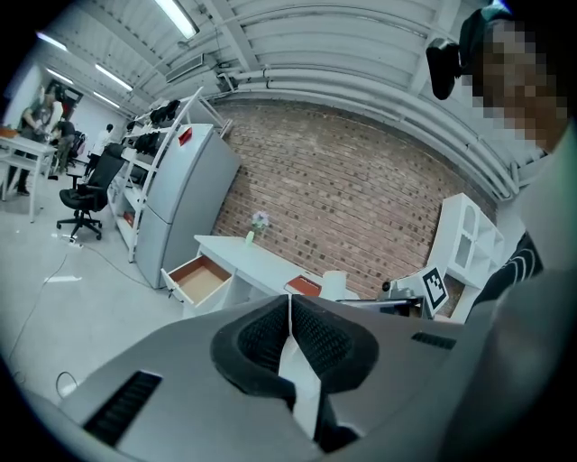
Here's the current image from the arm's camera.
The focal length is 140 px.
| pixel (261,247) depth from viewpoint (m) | 1.367 |
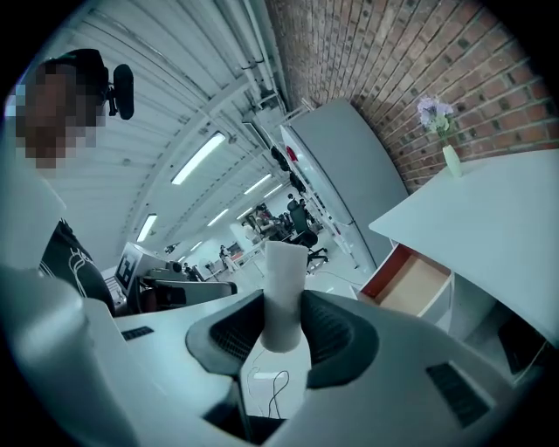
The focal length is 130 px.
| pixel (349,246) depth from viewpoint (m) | 1.352 |
